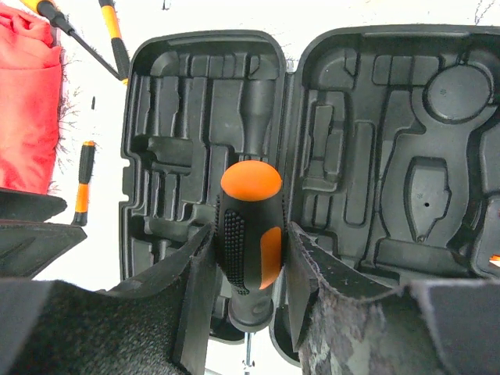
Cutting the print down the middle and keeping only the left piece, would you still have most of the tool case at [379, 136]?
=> no
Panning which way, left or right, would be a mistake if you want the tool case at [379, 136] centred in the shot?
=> left
